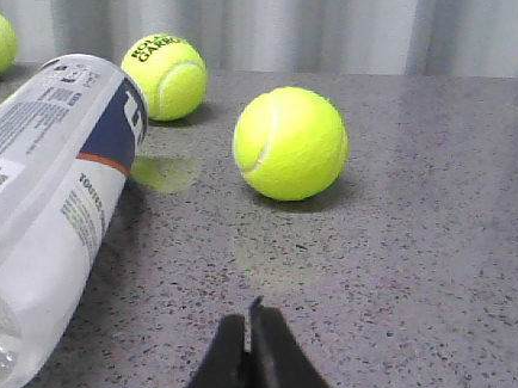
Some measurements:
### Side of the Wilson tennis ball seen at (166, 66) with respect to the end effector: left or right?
left

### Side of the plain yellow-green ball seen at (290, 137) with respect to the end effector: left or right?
right

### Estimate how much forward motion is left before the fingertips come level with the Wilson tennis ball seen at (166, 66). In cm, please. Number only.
34

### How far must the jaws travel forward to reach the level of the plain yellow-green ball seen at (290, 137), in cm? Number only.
21

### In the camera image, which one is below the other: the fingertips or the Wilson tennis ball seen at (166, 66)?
the fingertips

